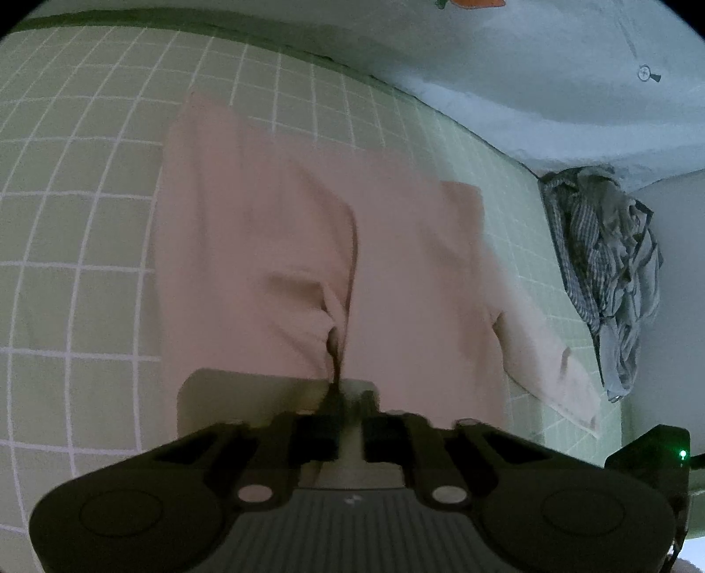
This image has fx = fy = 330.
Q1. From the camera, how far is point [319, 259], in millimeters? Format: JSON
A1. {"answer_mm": 203}

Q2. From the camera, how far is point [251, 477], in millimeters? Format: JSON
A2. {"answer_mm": 64}

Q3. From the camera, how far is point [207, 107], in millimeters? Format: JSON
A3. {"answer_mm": 187}

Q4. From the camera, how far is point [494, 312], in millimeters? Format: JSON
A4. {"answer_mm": 303}

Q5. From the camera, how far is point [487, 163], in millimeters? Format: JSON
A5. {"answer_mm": 428}

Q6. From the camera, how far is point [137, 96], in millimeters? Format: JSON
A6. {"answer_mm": 156}

